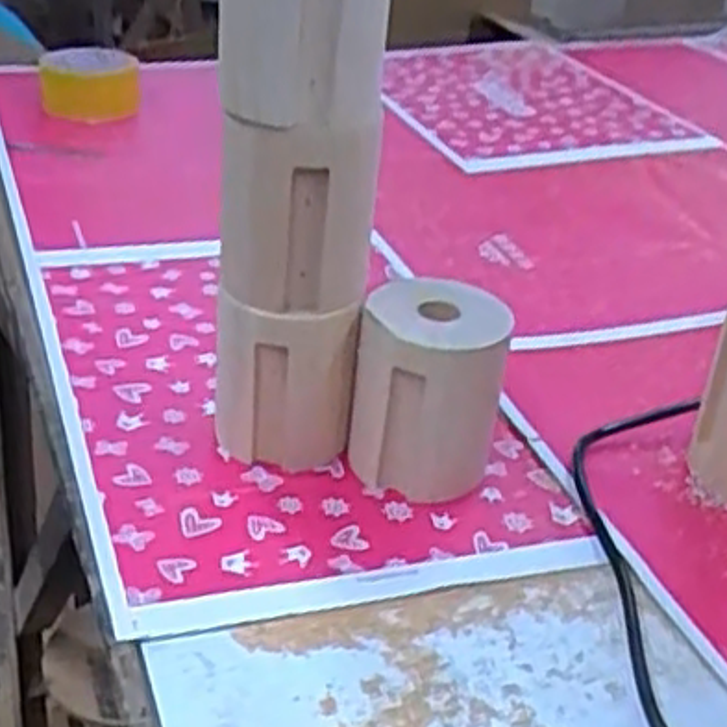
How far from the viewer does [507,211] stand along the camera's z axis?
3.350 feet

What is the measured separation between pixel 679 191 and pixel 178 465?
0.640 meters

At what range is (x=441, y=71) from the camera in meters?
1.453

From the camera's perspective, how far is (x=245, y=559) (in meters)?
0.559

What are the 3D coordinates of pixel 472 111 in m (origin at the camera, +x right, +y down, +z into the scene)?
(0.125, -0.288, 1.309)

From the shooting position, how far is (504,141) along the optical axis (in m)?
1.208

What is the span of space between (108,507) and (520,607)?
22.2 centimetres

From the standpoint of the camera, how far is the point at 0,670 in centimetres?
139.6

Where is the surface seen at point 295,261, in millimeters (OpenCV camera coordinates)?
(-36, -53, 589)

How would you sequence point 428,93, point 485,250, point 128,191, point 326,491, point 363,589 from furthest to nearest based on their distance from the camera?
point 428,93, point 128,191, point 485,250, point 326,491, point 363,589

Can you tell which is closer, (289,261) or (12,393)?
(289,261)

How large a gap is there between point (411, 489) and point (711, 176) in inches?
24.41

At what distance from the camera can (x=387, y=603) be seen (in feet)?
1.785

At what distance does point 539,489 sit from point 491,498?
3.0cm

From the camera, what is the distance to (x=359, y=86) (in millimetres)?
563

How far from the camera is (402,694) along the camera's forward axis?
499mm

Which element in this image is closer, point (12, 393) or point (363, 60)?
point (363, 60)

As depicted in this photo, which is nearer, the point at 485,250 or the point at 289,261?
the point at 289,261

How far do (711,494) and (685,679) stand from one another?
0.160 metres

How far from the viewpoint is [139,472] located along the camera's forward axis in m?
0.615

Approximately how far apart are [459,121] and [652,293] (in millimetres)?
469

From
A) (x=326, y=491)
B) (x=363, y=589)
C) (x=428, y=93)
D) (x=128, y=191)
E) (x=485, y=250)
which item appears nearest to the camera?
(x=363, y=589)

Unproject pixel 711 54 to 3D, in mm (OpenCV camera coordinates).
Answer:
(517, -459, 1723)
